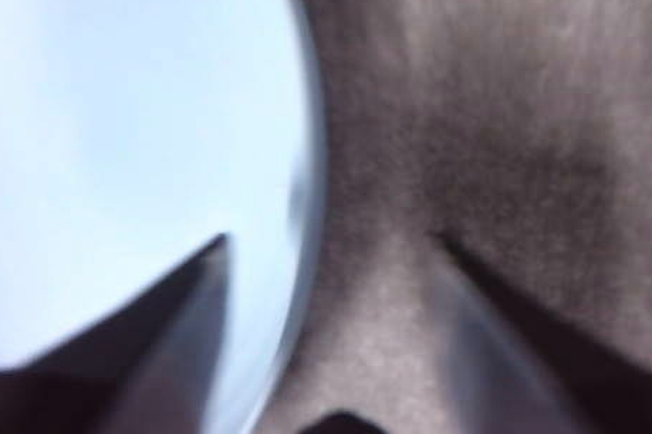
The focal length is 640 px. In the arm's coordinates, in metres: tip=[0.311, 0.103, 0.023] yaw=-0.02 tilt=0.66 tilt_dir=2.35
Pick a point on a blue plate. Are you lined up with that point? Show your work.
Blue plate: at (81, 70)
Spot straight below the gripper: (373, 240)
Offset right in the image ≈ -0.093 m
Offset up in the image ≈ 0.045 m
Image right, in the arm's axes = (cos(yaw), sin(yaw)) = (cos(-0.02), sin(-0.02)) = (1.000, -0.020)
Image up, in the arm's axes = (-sin(yaw), cos(yaw)) = (0.020, 1.000)
Move = offset right · image right + offset up · image up = -0.093 · (1.000, -0.020) + 0.045 · (0.020, 1.000) = (-0.092, 0.047) m
New position = tip + move = (0.311, 0.103) + (-0.092, 0.047) = (0.219, 0.150) m
Length of the move = √((-0.092)² + 0.047²) = 0.103 m
Lined up (within 0.02 m)? 0.103 ≥ 0.02, so no
